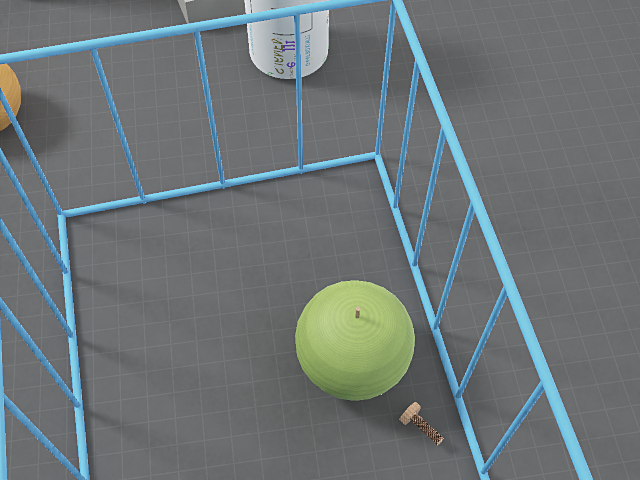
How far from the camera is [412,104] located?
46.2 cm

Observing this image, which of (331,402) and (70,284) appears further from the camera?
(70,284)

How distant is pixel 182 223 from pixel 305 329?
14.2cm

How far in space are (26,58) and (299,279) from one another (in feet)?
0.701

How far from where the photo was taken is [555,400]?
33.3cm

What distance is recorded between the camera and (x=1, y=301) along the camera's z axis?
36.4 cm

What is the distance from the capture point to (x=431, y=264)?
0.541 metres

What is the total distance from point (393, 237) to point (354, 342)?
12.4 centimetres

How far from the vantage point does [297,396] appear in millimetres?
495

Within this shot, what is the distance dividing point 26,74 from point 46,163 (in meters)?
0.088

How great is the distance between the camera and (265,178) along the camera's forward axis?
57.1 cm

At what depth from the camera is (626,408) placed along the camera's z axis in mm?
492

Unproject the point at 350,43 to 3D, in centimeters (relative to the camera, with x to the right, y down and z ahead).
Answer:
(2.4, -15.4, 64.0)

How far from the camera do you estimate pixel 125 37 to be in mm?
433

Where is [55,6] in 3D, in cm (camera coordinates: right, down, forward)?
(-21.3, -18.8, 65.9)

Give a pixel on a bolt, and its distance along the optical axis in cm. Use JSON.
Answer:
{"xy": [420, 422], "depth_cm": 47.8}

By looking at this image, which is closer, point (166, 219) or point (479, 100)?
point (166, 219)
